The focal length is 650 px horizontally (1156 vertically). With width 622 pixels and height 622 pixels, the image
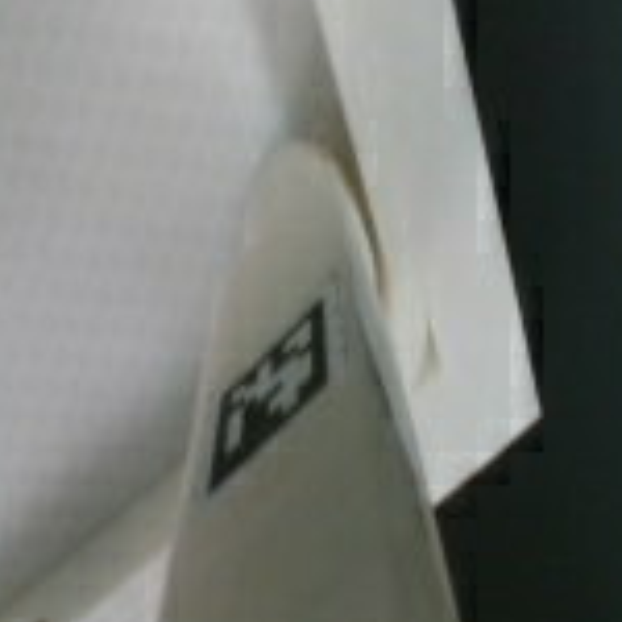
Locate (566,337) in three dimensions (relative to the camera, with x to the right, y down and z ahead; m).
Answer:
(0.077, 0.005, 0.203)

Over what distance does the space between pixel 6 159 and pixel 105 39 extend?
1.33 inches

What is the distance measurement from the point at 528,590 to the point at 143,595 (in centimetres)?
12.6

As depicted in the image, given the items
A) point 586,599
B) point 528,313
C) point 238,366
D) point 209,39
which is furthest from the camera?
point 586,599

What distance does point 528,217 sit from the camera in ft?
0.637

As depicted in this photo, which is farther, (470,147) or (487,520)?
(487,520)

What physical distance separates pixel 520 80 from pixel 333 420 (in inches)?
4.81

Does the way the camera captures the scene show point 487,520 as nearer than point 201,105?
No

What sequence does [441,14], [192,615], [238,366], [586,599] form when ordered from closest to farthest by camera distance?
[192,615] < [238,366] < [441,14] < [586,599]

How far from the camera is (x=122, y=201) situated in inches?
7.17

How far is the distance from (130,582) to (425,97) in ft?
0.370

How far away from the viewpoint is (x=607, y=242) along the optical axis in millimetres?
198

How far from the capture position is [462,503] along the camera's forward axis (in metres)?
0.213

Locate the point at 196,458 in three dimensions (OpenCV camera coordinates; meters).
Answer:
(-0.019, 0.014, 0.106)

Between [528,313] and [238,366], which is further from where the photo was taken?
[528,313]

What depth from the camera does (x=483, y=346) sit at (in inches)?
6.76

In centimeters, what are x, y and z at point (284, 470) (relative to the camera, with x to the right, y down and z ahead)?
(-0.4, 1.2, 8.6)

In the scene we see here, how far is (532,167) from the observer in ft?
0.627

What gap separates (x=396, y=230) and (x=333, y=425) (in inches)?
3.25

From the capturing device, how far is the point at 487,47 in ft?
0.600

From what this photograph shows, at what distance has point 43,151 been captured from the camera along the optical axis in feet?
0.583

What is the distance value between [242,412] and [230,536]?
0.023 metres

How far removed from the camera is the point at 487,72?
7.26 inches
